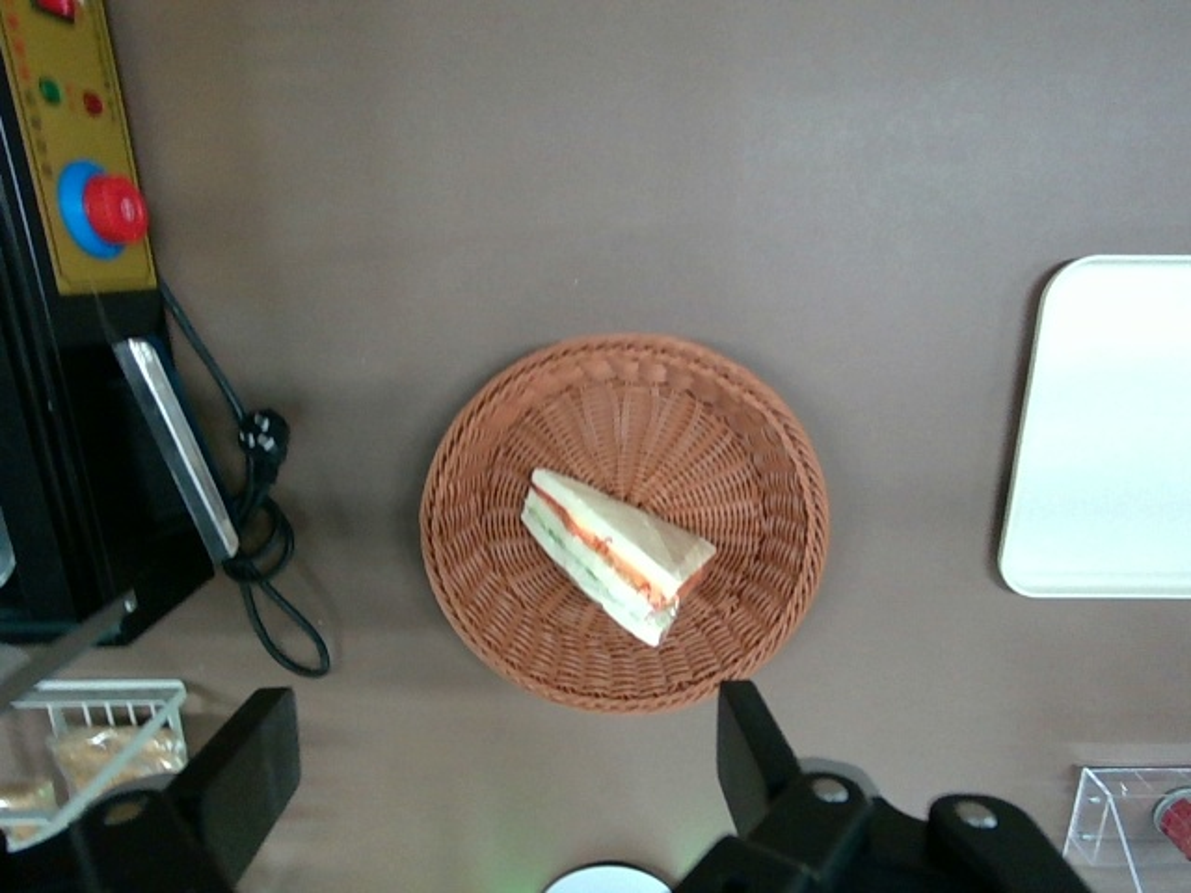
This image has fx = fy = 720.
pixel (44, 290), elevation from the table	0.124 m.
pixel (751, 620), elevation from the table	0.037 m.
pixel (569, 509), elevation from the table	0.062 m.
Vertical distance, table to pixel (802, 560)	0.050 m.
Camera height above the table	0.538 m.
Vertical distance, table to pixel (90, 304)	0.090 m.
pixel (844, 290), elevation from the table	0.000 m.
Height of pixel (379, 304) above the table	0.000 m.
